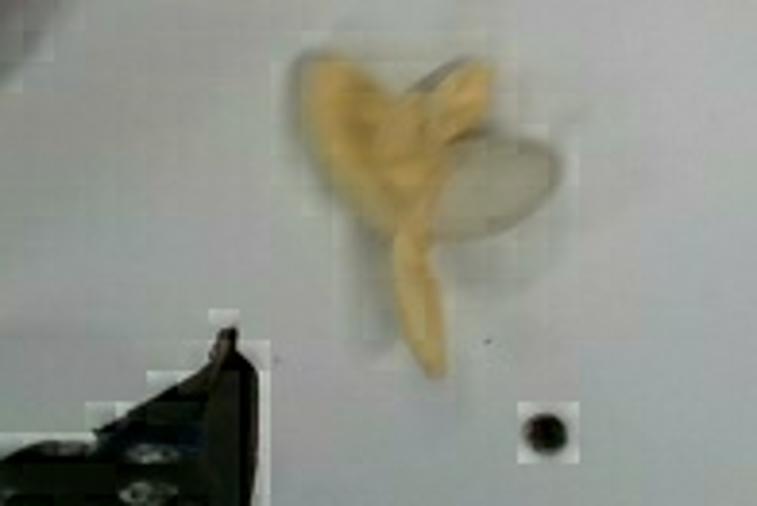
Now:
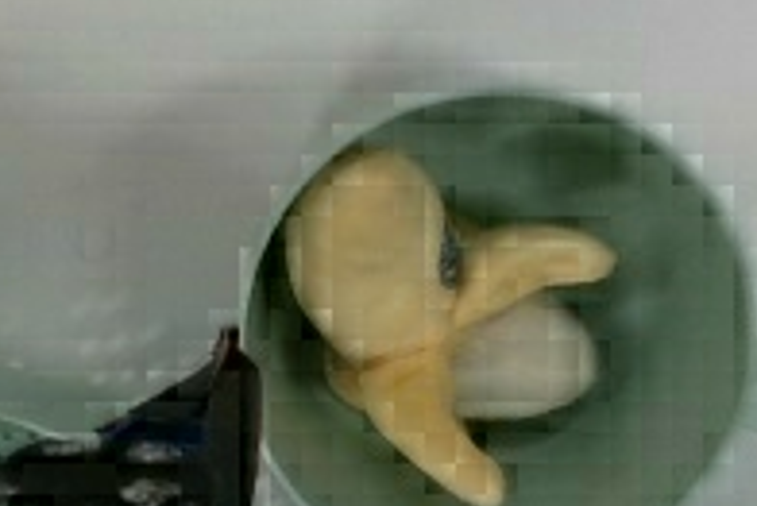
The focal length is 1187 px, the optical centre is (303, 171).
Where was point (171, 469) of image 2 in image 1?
on the gripper
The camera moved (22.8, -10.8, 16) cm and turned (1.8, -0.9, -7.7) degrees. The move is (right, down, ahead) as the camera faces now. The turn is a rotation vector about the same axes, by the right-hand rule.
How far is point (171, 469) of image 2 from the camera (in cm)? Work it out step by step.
Match in image 1: it moves with the camera, so can't triangulate
Depth ≈ 12.0 cm
